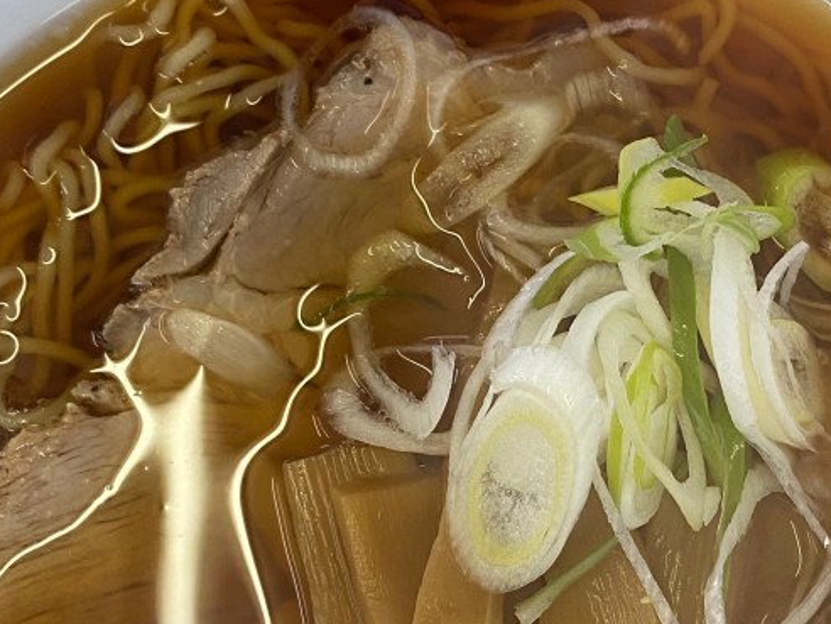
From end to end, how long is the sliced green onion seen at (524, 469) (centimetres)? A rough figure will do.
3 cm.
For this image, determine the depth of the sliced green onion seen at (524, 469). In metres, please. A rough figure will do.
0.22 m.
